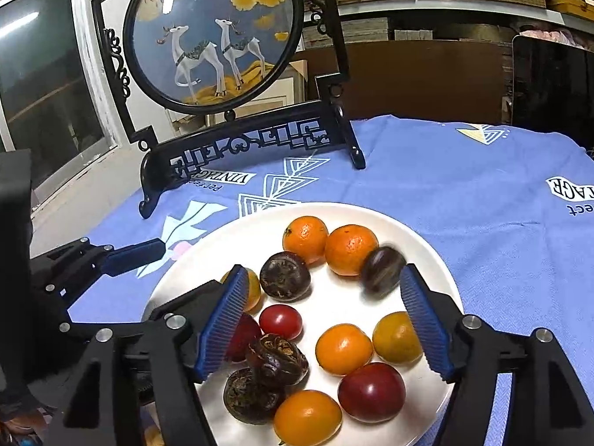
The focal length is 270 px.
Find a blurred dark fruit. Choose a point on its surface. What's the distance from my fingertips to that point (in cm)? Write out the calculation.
Where the fingertips would meet: pixel (327, 273), depth ≈ 12.9 cm
Blurred dark fruit: pixel (382, 267), depth ≈ 19.0 cm
Forward = object depth - fingertip depth = 19.0 - 12.9 = 6.1 cm
Right of the fingertips ≈ 4.1 cm
Down from the fingertips ≈ 1.3 cm
Distance = sqrt(forward^2 + right^2 + down^2) = sqrt(6.1^2 + 4.1^2 + 1.3^2) = 7.5 cm
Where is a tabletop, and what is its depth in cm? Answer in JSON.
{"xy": [521, 207], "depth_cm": 24.8}
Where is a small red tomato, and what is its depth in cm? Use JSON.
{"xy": [280, 322], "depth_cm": 17.2}
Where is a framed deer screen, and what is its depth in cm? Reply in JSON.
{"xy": [215, 27], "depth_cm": 32.3}
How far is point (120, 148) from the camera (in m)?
1.026
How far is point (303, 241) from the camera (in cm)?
22.6
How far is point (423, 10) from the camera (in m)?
0.823
